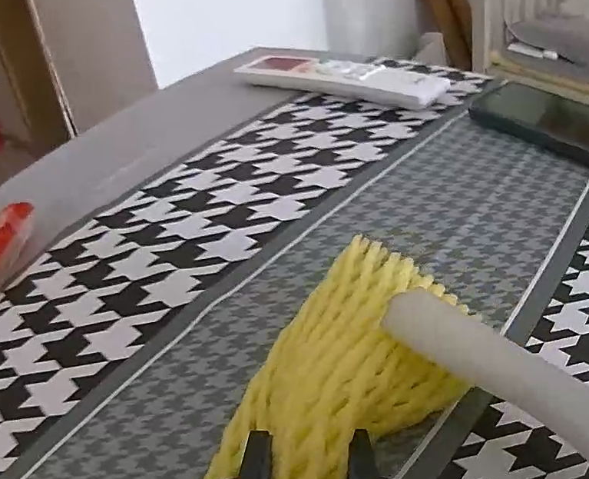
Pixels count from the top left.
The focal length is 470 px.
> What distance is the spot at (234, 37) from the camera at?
About 136.6cm from the camera.
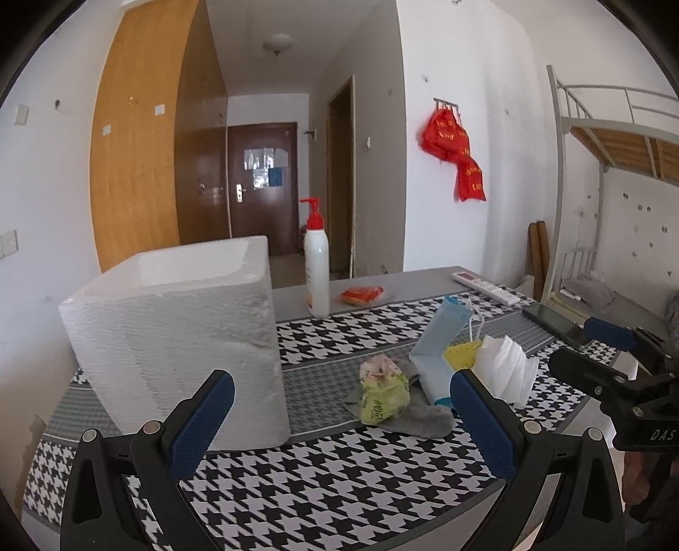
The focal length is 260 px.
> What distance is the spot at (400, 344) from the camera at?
About 36.2cm from the camera.
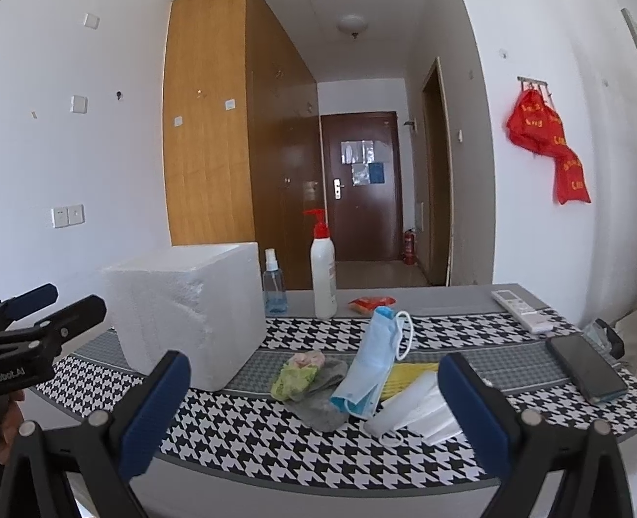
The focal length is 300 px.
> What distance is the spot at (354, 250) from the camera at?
About 406.7cm from the camera.
